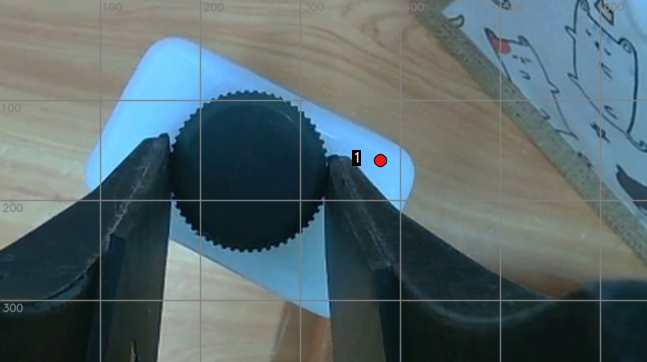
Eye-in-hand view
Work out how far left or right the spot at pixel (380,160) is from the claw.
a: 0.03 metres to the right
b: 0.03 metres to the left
a
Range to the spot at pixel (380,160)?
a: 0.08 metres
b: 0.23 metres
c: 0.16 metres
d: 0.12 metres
c
